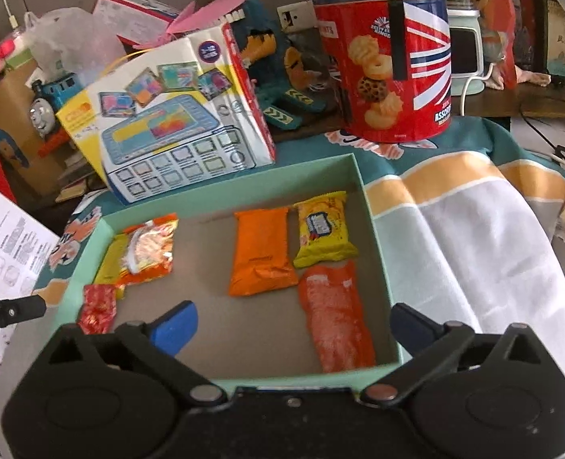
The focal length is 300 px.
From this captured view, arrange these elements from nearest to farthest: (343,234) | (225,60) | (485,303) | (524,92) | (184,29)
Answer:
(485,303)
(343,234)
(225,60)
(524,92)
(184,29)

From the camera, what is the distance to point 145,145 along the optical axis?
425 millimetres

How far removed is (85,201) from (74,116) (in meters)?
0.287

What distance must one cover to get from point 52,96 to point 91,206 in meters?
0.293

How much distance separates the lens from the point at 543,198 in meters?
0.289

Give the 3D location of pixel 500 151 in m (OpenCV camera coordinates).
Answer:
(0.317, -0.115, 0.342)

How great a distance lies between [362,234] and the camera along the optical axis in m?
0.301

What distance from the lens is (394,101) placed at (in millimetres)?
347

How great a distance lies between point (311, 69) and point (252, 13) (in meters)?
0.217

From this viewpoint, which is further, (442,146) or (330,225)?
(442,146)

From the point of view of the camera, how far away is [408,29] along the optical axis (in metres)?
0.271

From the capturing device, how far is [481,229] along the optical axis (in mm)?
270

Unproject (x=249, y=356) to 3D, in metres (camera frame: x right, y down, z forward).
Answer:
(-0.031, 0.116, 0.255)

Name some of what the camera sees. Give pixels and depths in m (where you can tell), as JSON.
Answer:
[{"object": "shiny red packet", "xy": [98, 307], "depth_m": 0.324}, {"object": "orange packet", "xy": [261, 249], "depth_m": 0.310}, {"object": "toy box", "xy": [172, 128], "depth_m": 0.406}, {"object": "red-orange packet", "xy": [337, 317], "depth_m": 0.245}, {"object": "clear orange-edged packet", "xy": [148, 249]}, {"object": "pale green shallow box", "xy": [341, 231], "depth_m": 0.299}]

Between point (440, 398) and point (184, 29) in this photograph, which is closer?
point (440, 398)

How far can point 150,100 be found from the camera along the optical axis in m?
0.367

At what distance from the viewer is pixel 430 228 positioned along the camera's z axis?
0.293 meters

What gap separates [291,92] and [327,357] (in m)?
0.465
